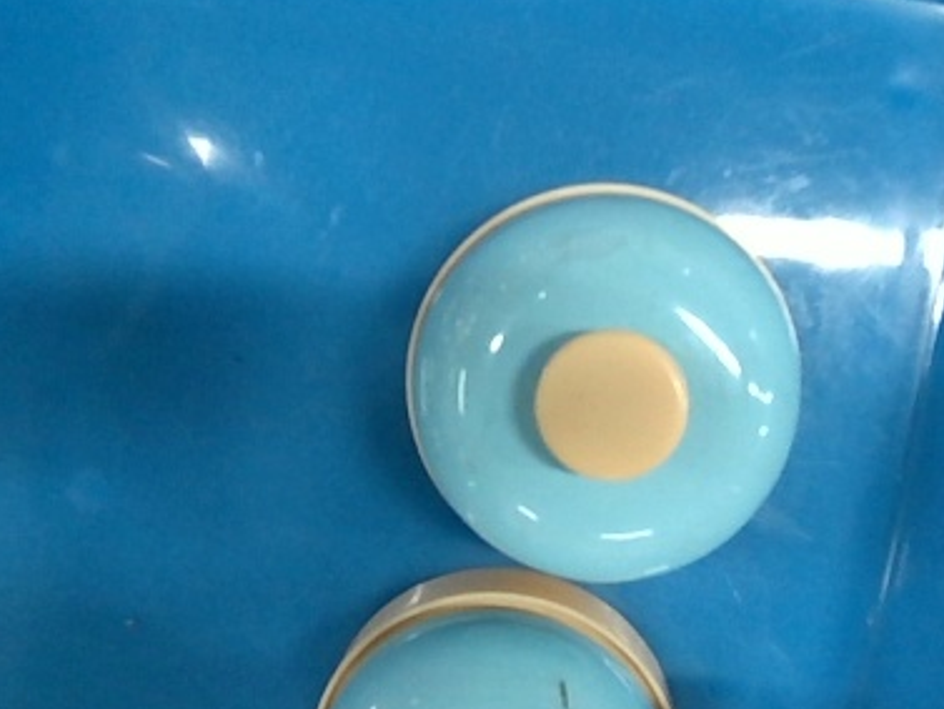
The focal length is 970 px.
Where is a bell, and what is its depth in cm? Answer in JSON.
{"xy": [604, 384], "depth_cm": 12.6}
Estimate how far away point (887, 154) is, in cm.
16.4
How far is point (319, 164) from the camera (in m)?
0.167
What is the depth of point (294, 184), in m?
0.167
